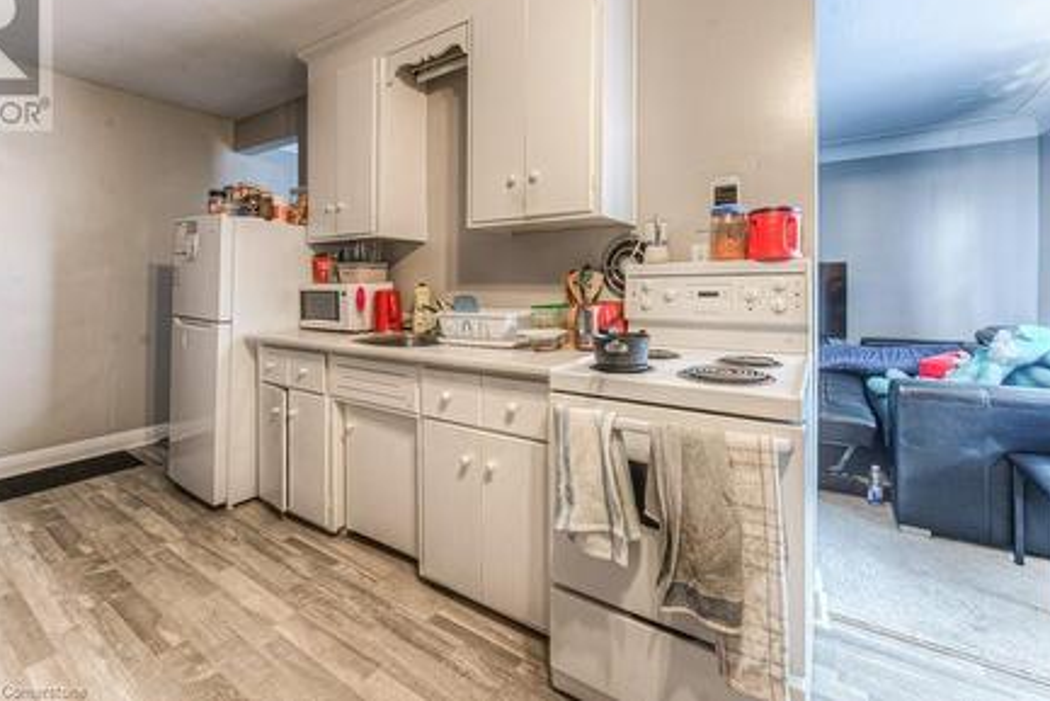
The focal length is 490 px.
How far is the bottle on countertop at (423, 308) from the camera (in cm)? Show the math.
Endpoints: (426, 282), (423, 334)
Actual size ≈ 24.1 cm
Size in the image = √((426 - 423)² + (334 - 282)²) = 52 px
Depth = focal length × actual size / size in the image = 490 × 24.1 / 52 = 227.1 cm
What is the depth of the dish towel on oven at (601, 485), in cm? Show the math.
Endpoints: (596, 408), (598, 559)
Actual size ≈ 35.9 cm
Size in the image = √((598 - 596)² + (559 - 408)²) = 151 px
Depth = focal length × actual size / size in the image = 490 × 35.9 / 151 = 116.5 cm
